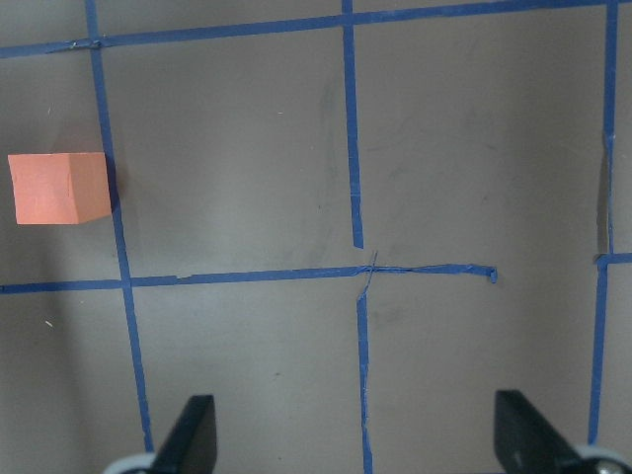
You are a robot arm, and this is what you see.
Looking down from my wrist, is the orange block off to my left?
yes
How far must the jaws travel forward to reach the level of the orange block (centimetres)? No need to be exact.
about 25 cm
